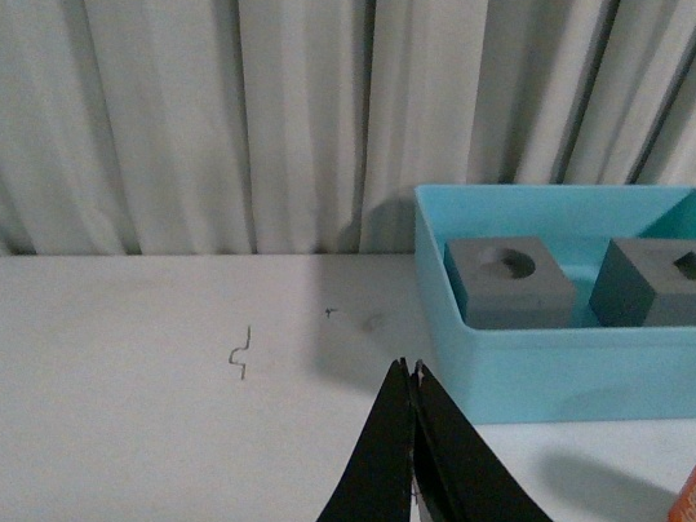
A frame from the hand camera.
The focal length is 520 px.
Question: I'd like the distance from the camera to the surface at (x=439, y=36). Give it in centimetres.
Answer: around 46.0cm

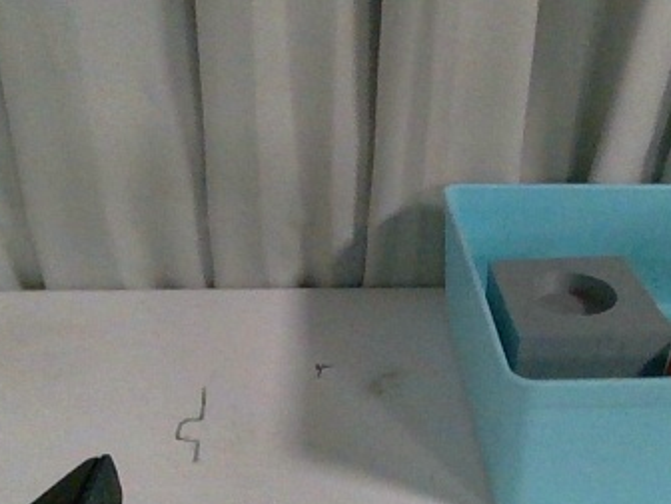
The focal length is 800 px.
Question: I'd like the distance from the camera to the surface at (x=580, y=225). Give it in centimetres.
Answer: around 59.5cm

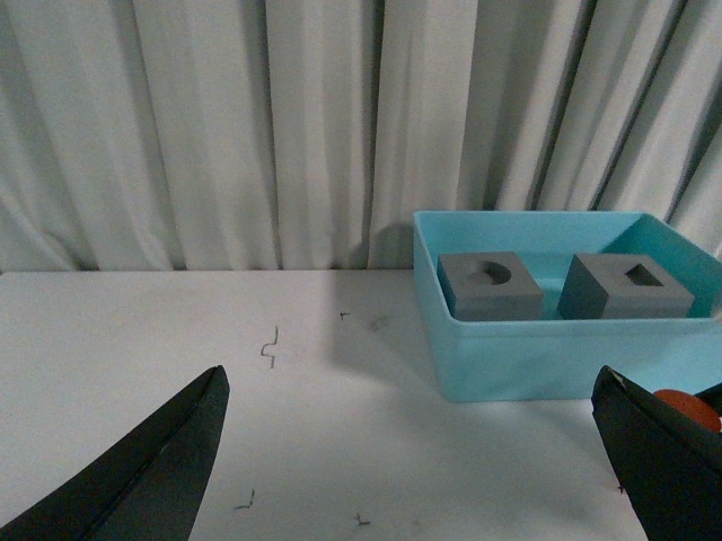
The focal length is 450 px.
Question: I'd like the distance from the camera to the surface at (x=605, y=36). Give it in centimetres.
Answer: around 48.4cm

